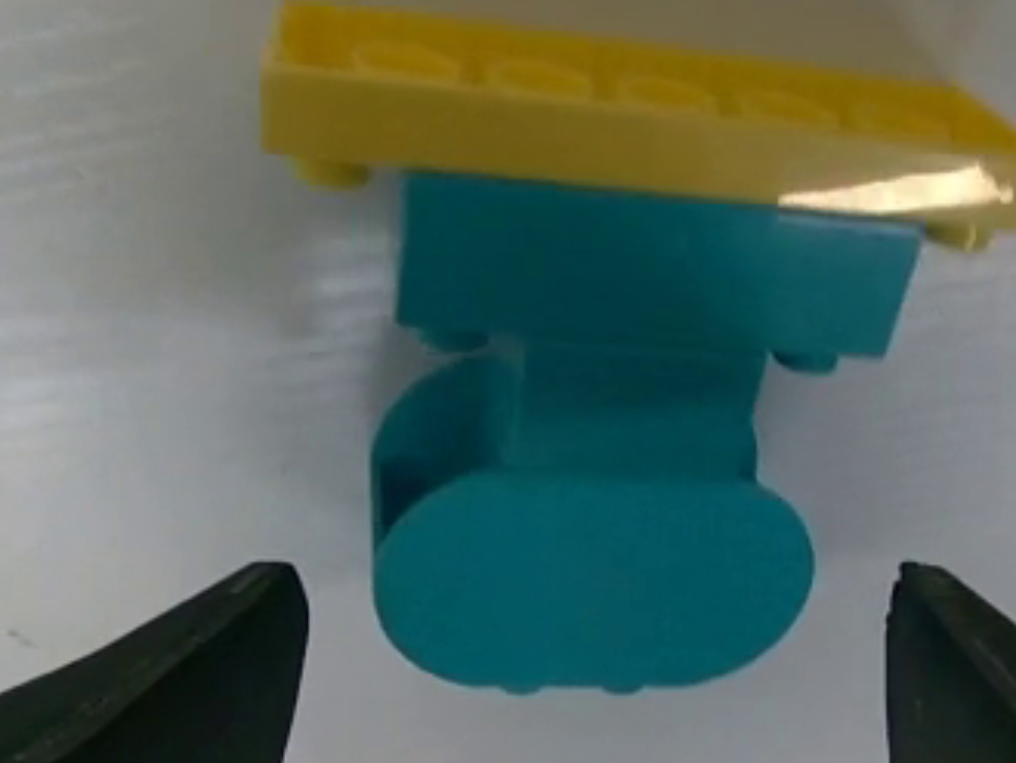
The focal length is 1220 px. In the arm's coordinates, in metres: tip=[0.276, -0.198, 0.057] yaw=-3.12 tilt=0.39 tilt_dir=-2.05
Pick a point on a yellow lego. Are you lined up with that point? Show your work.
Yellow lego: at (369, 88)
Going straight down, the gripper lands at: (537, 524)
Gap right in the image ≈ -0.018 m
Gap up in the image ≈ 0.059 m
Image right, in the arm's axes = (cos(yaw), sin(yaw)) = (cos(-3.12), sin(-3.12)) = (-1.000, -0.022)
Image up, in the arm's axes = (-sin(yaw), cos(yaw)) = (0.022, -1.000)
Move = gap right × image right + gap up × image up = -0.018 × (-1.000, -0.022) + 0.059 × (0.022, -1.000) = (0.019, -0.059) m
Target = tip + move = (0.276, -0.198) + (0.019, -0.059) = (0.295, -0.257) m
Length of the move = √(0.019² + (-0.059)²) = 0.062 m
Lined up (within 0.02 m)? 0.062 ≥ 0.02, so no
